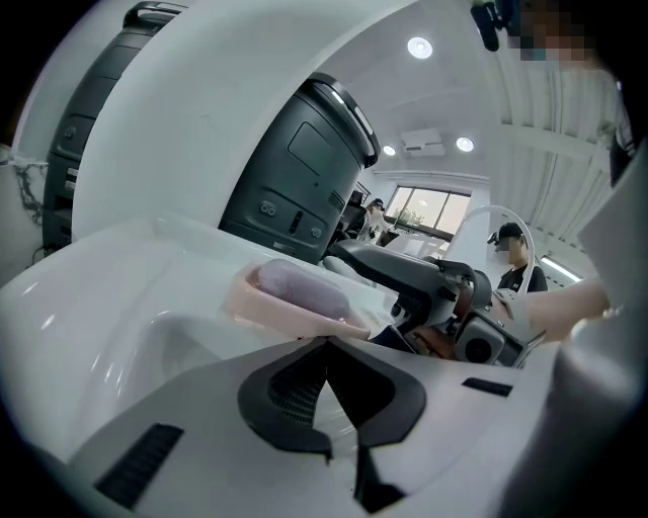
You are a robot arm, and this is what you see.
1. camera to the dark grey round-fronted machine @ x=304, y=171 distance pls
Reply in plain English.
0.464 meters, roughly.
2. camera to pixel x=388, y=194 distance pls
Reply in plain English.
6.423 meters, roughly.
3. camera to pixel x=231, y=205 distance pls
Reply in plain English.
0.380 meters, roughly.
